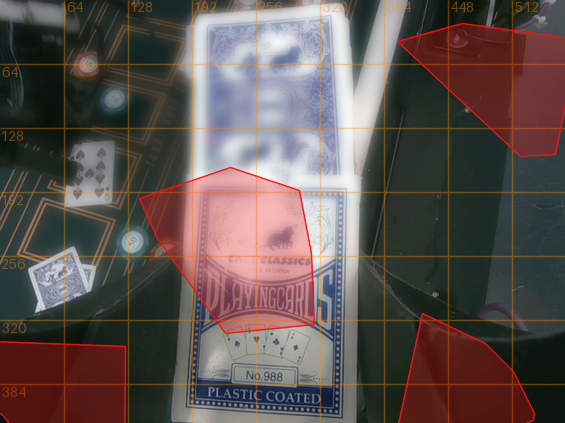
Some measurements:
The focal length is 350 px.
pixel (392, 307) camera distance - 3.4 in
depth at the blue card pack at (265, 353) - 4.7 in
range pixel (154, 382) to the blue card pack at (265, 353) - 1.5 in
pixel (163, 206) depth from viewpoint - 17.3 in
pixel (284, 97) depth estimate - 5.5 in
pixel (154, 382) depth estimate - 4.0 in
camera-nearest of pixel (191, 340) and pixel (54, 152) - Pixel (191, 340)
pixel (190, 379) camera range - 4.8 in
